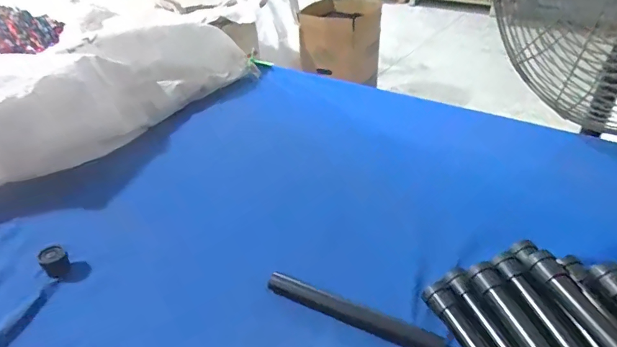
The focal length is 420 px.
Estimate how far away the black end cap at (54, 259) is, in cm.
56.5
